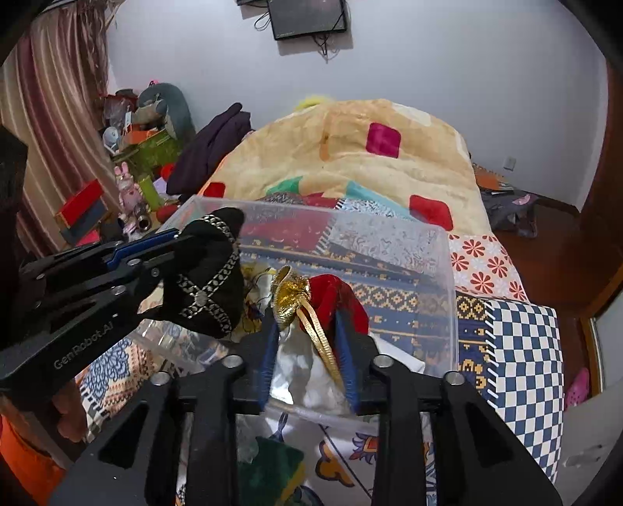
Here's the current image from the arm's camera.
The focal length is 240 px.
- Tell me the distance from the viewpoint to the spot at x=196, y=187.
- 726mm
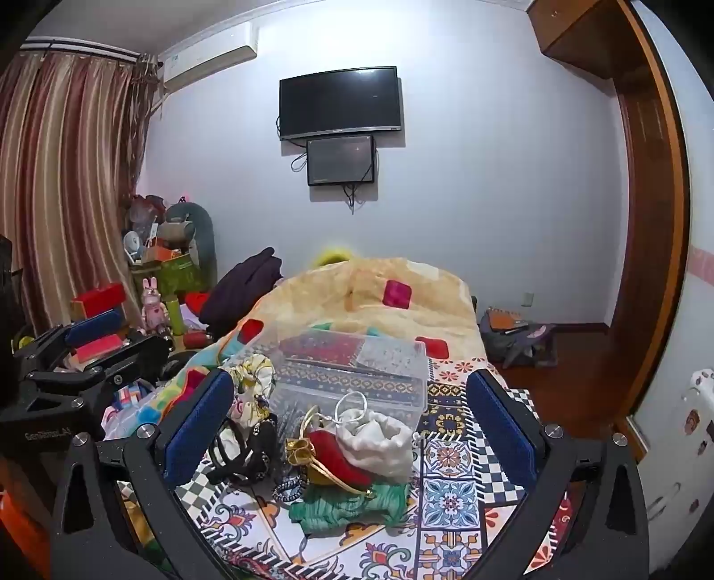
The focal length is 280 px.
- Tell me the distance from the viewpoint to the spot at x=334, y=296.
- 874mm
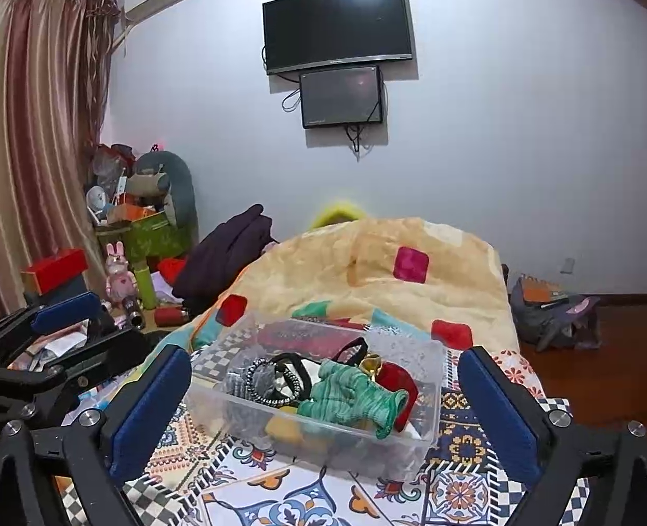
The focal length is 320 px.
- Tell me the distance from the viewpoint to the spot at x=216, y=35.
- 1462mm
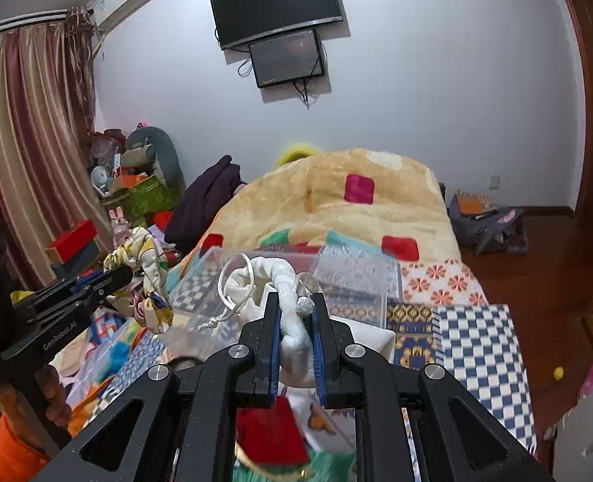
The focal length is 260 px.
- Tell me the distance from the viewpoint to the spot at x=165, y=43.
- 1252mm
